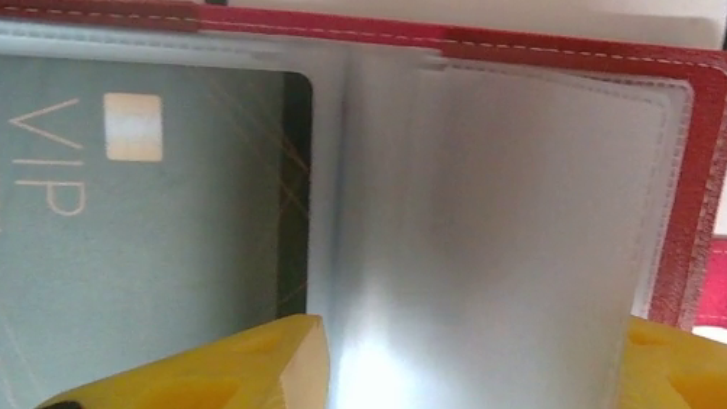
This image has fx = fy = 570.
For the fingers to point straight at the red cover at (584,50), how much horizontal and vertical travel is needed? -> Shift 1.0 inches to the right and 1.6 inches up.
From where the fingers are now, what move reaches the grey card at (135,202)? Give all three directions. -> It's 2.1 inches to the left, 0.7 inches up and 0.5 inches forward.
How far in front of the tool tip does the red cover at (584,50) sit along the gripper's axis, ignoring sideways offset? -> Approximately 1.2 inches.
